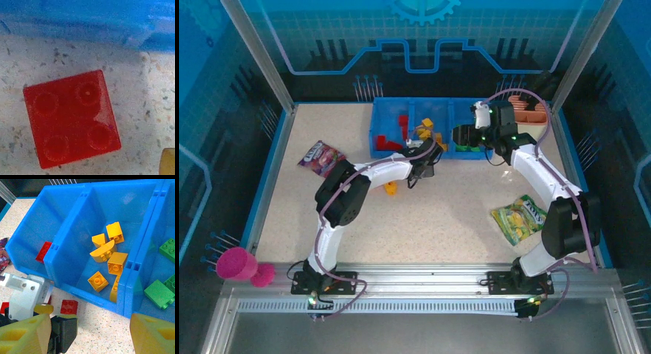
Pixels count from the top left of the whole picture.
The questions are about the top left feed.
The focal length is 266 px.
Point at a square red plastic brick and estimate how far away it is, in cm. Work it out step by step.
Pixel: (71, 118)
Edges: (61, 78), (81, 159)
Apparent size = sqrt((81 - 61)**2 + (159 - 78)**2) = 83 px
Real size ~ 3.1 cm
Distance from the camera = focal length * real size / apparent size = 266 * 3.1 / 83 = 9.9 cm
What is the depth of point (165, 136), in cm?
11.9
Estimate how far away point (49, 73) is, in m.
0.120
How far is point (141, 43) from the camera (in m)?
0.092
